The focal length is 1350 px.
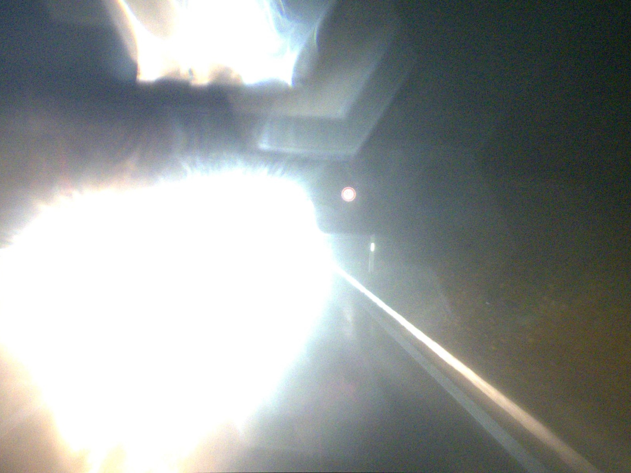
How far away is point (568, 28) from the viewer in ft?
101

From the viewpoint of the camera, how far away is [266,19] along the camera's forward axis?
48806mm

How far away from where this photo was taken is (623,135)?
21204 mm

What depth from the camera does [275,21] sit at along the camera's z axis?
49013 mm

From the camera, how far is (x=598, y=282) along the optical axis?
1464 cm

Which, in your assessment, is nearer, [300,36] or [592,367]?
[592,367]

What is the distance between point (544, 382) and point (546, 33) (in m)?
20.0

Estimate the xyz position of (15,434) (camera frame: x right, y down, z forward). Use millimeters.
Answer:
(-2123, 1395, 9542)

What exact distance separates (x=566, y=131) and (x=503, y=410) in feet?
60.0

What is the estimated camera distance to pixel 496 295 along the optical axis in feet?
61.2

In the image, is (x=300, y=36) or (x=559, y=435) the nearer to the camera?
(x=559, y=435)

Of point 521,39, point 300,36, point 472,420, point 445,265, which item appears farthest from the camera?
point 300,36

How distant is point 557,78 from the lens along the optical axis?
29.8 m

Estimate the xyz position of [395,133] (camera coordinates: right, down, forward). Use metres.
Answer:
(3.41, -4.36, 57.77)

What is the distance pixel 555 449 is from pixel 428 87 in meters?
34.6

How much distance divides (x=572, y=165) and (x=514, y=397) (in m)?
13.4

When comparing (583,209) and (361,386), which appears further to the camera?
(361,386)

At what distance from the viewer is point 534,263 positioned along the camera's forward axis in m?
18.7

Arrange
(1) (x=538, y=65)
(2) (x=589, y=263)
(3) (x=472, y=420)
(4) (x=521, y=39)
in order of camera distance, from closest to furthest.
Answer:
(3) (x=472, y=420) → (2) (x=589, y=263) → (1) (x=538, y=65) → (4) (x=521, y=39)

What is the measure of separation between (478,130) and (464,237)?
48.3ft

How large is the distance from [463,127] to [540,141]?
1370 cm

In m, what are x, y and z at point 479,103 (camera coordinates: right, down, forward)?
(4.51, -3.62, 37.07)

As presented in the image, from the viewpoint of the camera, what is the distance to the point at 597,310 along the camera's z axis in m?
14.3
